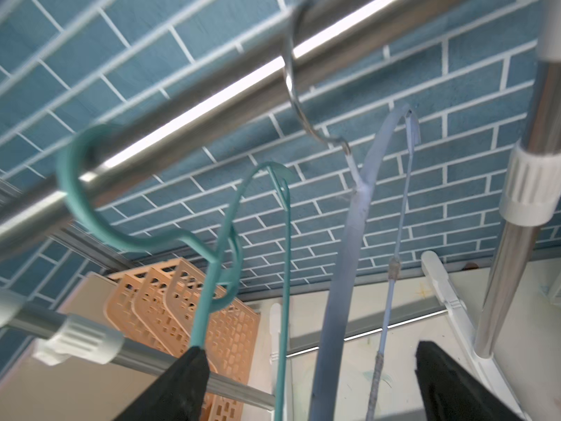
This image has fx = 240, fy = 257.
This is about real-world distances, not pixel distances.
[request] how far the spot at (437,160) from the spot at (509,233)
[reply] About 219 millimetres.
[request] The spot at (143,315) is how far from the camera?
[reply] About 461 millimetres.
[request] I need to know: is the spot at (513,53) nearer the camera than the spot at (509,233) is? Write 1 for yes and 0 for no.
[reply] 0
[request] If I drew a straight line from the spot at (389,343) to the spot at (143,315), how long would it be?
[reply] About 476 millimetres.
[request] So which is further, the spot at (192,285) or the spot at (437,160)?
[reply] The spot at (192,285).
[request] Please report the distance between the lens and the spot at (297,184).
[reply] About 414 millimetres.
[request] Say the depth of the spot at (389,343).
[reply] About 451 millimetres.
